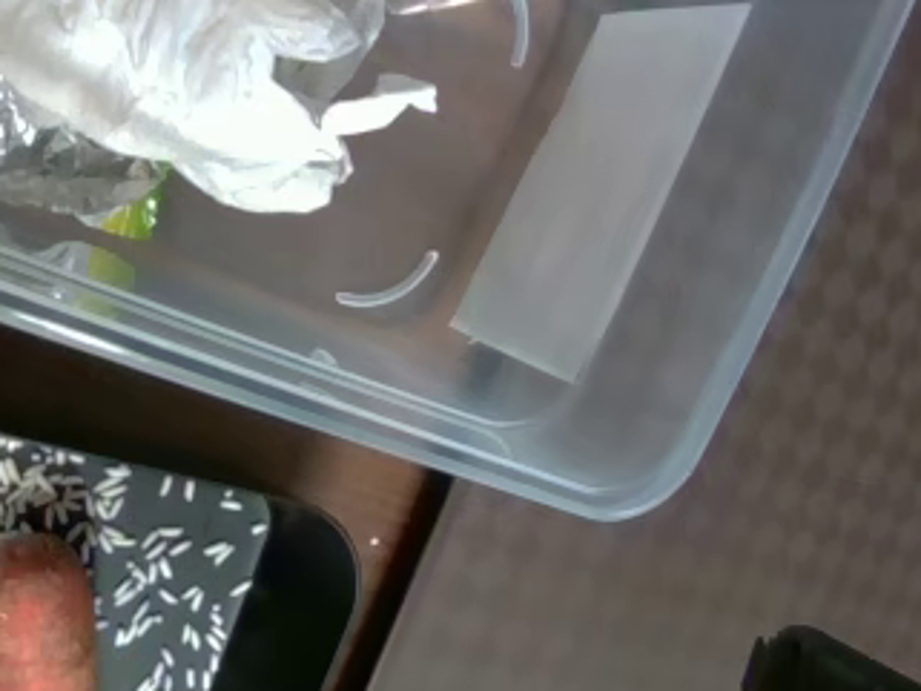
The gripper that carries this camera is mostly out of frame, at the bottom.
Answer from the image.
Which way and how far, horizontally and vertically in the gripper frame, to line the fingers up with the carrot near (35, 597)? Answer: Left by 6.5 centimetres, down by 7.1 centimetres.
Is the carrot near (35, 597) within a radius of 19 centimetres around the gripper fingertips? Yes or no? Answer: Yes.
